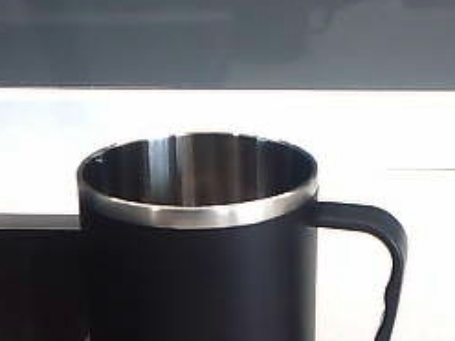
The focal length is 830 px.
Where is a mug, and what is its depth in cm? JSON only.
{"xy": [200, 222], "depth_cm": 26.0}
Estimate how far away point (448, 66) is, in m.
0.624
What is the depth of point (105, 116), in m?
0.617
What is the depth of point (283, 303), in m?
0.282
